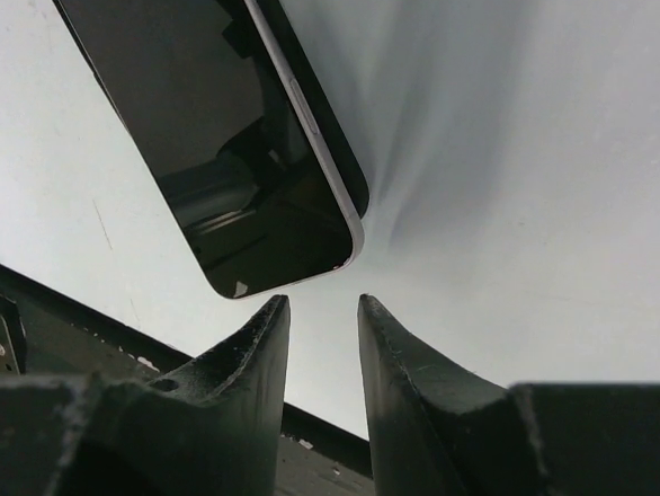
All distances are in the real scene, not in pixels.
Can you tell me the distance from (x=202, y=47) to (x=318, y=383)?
0.477 feet

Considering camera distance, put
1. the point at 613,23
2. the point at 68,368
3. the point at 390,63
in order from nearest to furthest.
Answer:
the point at 613,23
the point at 390,63
the point at 68,368

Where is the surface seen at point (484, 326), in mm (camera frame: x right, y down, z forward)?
(55, 28, 156)

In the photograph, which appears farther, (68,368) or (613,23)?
(68,368)

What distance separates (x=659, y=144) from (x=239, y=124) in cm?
12.0

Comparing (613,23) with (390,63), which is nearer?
(613,23)

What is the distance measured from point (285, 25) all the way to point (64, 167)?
141 millimetres

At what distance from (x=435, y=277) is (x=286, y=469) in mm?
152

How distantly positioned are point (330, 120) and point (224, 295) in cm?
8.0

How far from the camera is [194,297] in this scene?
0.212 metres

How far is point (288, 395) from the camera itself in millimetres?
215

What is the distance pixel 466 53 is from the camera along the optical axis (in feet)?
0.407

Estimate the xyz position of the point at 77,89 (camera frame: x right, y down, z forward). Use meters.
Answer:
(-0.109, -0.068, 0.189)

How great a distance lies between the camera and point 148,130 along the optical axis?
0.160 metres

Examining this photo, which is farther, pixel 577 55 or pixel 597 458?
pixel 577 55

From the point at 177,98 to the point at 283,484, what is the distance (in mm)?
210

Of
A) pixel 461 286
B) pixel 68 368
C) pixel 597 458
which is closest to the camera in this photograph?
pixel 597 458

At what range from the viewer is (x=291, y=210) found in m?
0.147

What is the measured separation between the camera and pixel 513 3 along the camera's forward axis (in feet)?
0.378

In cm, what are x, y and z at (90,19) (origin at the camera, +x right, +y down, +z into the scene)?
(-8.3, -7.9, 15.2)

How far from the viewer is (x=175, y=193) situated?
0.166 metres

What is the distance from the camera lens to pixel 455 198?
0.142m

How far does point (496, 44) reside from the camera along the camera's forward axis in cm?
12.0
